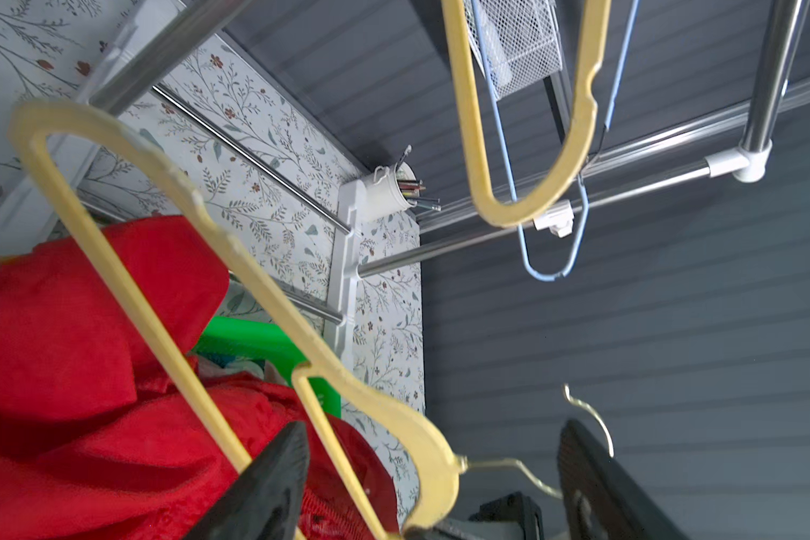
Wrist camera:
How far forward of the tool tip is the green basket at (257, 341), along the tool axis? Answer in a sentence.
I'd say 8.9 in.
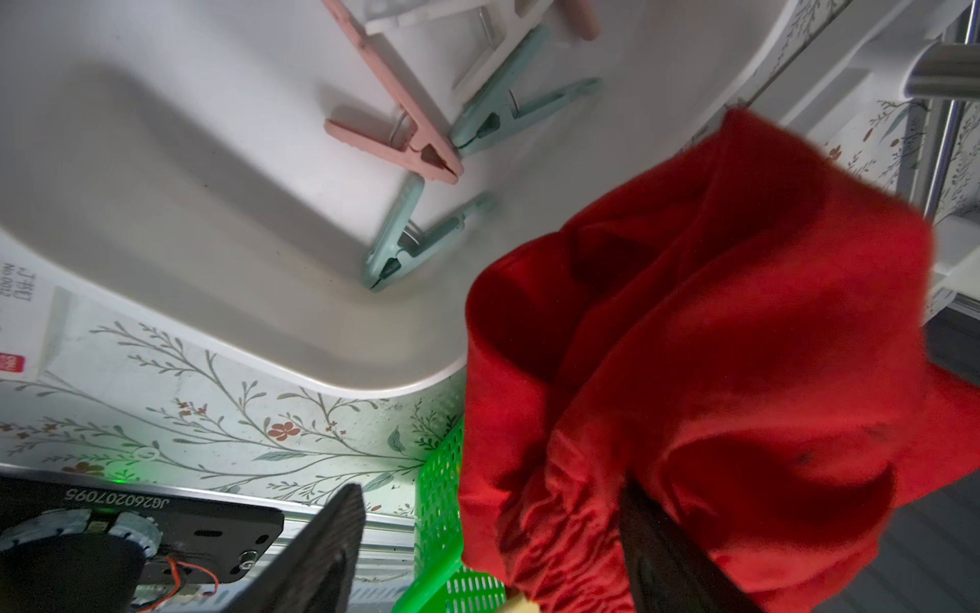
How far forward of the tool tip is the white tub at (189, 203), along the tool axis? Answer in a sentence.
I'd say 2.8 in.
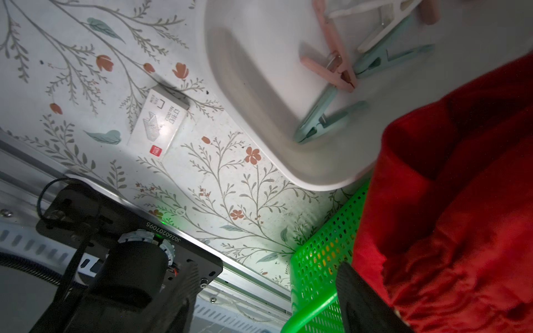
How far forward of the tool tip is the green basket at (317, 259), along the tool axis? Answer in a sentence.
I'd say 3.6 in.
